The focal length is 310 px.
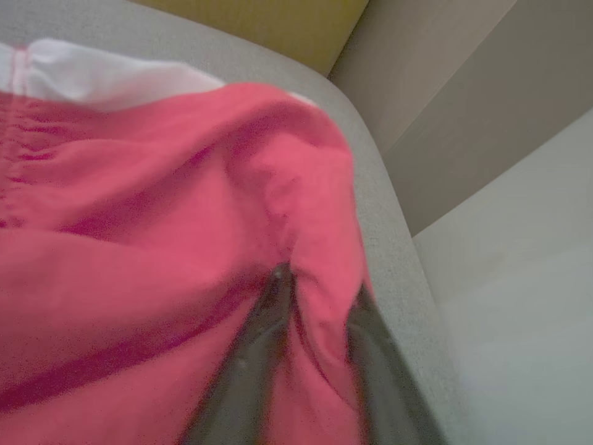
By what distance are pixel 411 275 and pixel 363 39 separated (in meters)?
0.369

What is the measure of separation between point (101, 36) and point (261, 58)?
143 millimetres

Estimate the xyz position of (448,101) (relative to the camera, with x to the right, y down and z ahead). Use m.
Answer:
(0.165, -0.131, 0.331)

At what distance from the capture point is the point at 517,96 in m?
0.321

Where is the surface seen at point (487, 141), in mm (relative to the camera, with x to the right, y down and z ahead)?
(239, -102, 375)

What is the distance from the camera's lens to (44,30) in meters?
0.203

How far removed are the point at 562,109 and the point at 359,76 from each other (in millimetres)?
253

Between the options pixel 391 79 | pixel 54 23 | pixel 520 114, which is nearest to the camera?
pixel 54 23

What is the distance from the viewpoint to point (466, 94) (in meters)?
0.322

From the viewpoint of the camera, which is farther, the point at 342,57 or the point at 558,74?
the point at 342,57

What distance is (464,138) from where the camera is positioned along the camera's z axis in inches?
14.61

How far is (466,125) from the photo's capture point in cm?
35.4

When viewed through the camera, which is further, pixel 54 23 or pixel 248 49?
pixel 248 49

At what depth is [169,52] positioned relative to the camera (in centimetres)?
24.8

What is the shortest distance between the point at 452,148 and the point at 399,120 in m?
0.079

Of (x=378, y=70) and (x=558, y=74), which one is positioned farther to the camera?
(x=378, y=70)

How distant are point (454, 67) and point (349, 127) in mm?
121

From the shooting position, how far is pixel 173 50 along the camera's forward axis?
252 millimetres

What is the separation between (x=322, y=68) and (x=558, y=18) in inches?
11.05

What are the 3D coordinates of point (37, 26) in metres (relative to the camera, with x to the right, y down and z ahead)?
(-0.167, -0.127, 0.203)

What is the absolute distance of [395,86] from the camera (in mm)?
386

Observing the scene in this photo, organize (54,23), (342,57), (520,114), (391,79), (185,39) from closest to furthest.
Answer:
(54,23) → (185,39) → (520,114) → (391,79) → (342,57)
